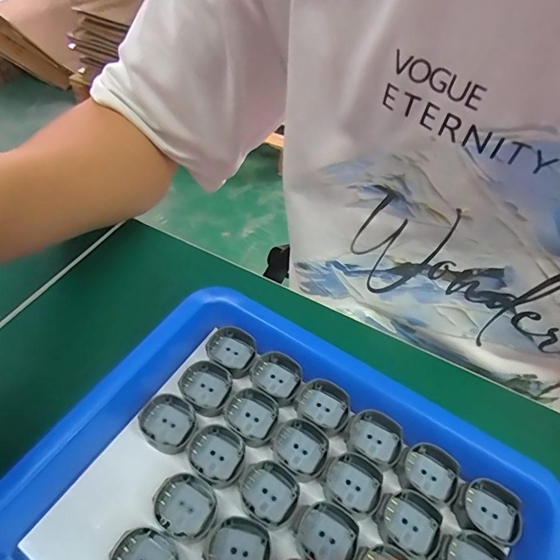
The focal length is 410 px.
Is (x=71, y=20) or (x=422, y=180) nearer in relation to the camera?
(x=422, y=180)

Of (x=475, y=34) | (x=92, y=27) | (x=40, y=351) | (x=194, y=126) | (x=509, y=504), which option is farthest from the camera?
(x=92, y=27)

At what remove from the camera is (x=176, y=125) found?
0.950 ft

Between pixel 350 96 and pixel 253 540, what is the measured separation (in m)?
0.224

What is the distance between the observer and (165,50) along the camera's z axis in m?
0.264

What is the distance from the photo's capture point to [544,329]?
0.230 metres

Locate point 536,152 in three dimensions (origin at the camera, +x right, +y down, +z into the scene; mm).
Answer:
(115, -57, 187)

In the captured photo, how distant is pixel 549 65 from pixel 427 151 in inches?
2.41

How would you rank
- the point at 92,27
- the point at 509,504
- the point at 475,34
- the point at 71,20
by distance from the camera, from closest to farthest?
the point at 475,34 → the point at 509,504 → the point at 92,27 → the point at 71,20

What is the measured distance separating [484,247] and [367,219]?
7.0 cm

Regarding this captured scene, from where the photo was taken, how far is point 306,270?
0.283 m

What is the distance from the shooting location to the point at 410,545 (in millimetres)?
181

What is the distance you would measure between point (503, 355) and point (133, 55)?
0.308 meters

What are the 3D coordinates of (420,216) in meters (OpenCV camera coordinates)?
(0.082, -0.037, 0.241)

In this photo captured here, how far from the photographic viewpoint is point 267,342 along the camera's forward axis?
0.773ft

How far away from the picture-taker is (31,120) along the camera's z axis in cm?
177.2

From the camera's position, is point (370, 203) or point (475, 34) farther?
point (370, 203)

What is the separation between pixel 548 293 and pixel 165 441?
21.4cm

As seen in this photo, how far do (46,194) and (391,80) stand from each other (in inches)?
7.74

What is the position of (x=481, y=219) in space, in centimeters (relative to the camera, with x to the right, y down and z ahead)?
(10.8, -3.2, 22.2)

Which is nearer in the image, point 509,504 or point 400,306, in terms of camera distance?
point 509,504

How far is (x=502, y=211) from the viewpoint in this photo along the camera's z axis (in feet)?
0.701

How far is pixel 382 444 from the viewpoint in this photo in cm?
20.7
